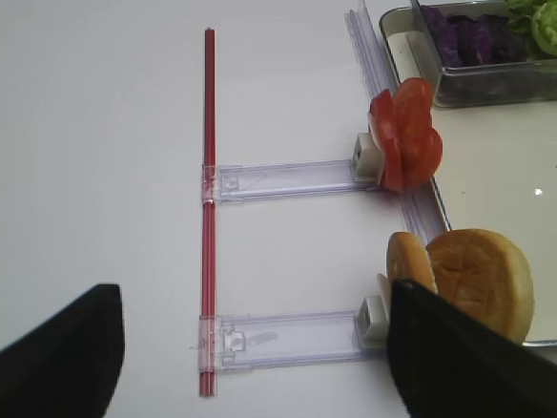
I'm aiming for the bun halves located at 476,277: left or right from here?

right

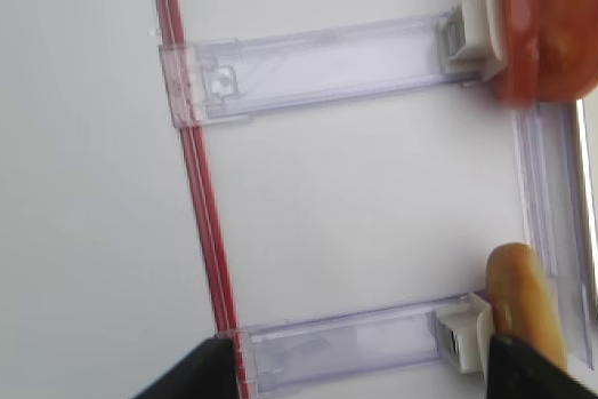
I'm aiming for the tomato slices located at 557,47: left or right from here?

right

